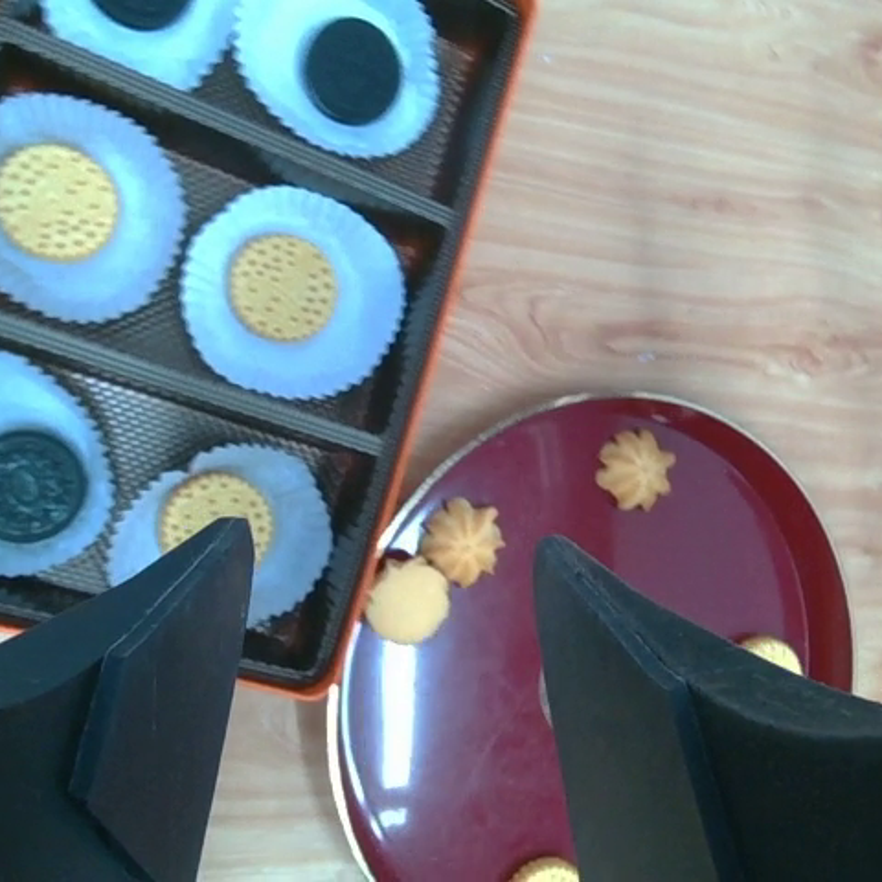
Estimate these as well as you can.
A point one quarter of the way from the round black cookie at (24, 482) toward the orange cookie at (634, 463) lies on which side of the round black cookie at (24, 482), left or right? Right
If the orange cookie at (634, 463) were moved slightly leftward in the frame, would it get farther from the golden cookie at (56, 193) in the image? No
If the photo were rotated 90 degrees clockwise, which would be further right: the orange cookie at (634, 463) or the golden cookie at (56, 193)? The golden cookie
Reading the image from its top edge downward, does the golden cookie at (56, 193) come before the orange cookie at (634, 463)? Yes
